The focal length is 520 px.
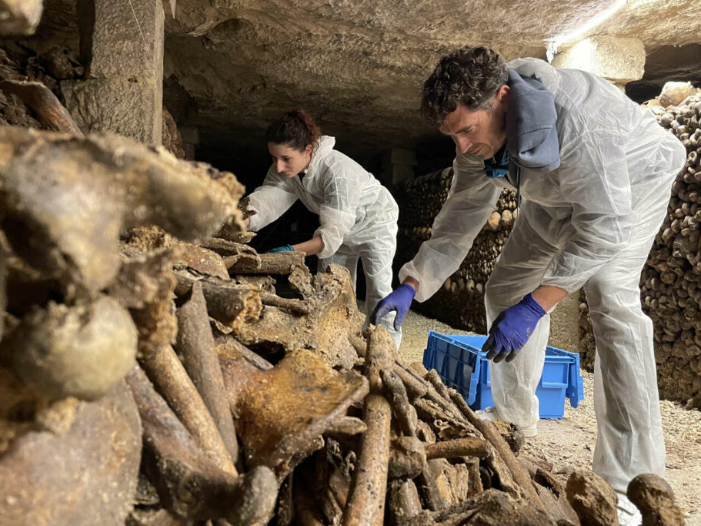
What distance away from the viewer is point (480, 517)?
0.77 metres

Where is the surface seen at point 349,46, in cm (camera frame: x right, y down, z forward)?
(0, -152, 364)

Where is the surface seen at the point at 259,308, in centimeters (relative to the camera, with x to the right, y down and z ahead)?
(-15, 7, 84)

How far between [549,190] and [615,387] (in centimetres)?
78

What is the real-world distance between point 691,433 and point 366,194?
7.68 feet

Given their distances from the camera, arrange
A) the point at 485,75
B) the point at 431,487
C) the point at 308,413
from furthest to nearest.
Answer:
the point at 485,75
the point at 431,487
the point at 308,413

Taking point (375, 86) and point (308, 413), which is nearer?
point (308, 413)

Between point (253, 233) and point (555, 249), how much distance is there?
1.41m

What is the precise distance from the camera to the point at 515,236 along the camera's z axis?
2.46 meters

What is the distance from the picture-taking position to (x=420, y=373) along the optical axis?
5.00 feet

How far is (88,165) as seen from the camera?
0.33 m

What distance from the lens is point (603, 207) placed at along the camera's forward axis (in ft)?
5.71

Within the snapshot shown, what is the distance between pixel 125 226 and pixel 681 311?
3.90 m

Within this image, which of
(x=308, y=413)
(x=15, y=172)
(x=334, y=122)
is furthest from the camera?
(x=334, y=122)

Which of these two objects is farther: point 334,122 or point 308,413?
point 334,122

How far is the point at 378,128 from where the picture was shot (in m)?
5.97

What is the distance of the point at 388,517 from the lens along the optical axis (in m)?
0.82

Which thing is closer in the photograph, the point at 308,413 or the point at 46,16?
the point at 308,413

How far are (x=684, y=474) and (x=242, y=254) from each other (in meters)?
2.39

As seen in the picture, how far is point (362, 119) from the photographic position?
5550mm

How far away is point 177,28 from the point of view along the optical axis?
3.25 meters

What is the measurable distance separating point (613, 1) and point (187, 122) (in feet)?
13.7

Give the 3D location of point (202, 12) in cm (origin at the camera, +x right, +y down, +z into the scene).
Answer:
(-87, -148, 308)
